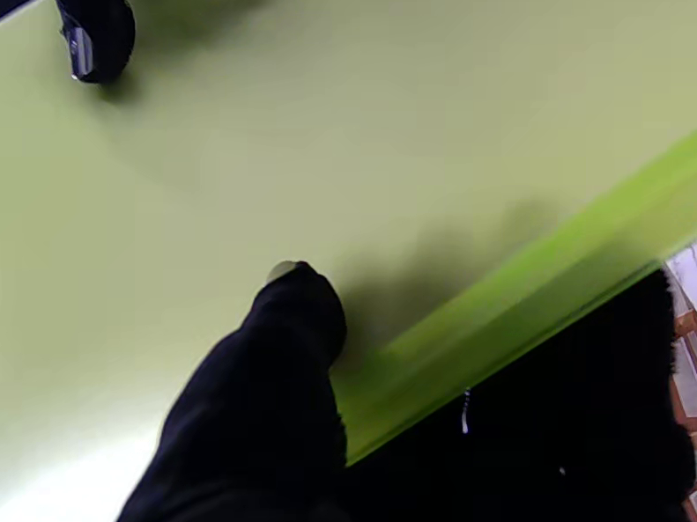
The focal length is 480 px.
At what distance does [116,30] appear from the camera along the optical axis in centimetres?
17.1

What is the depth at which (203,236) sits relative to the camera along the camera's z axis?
167 millimetres

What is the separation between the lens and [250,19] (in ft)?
0.61

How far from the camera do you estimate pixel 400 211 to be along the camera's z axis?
14.5 centimetres

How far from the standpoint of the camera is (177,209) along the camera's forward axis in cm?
17.3

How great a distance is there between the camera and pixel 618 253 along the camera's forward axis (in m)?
0.11

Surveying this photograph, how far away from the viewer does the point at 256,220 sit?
0.16 metres

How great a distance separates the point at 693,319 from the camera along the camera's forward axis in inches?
20.89

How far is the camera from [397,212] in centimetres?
14.5
